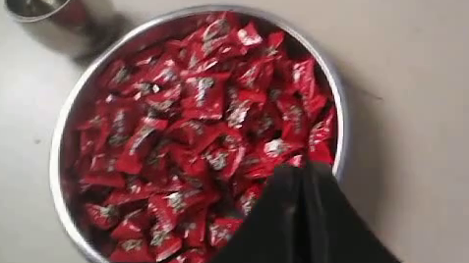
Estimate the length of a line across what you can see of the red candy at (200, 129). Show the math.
Physical size ≈ 20.9 cm
Endpoints: (80, 227), (295, 53)
Size in the image = √((295 - 80)² + (227 - 53)²) = 277 px
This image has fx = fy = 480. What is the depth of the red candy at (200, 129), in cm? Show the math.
Distance from the camera = focal length · physical size / size in the image = 480 · 20.9 / 277 = 36.2 cm
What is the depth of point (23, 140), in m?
0.428
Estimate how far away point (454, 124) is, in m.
0.386
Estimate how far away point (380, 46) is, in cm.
42.6
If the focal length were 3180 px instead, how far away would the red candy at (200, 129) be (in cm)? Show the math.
Distance from the camera = focal length · physical size / size in the image = 3180 · 20.9 / 277 = 239.9 cm
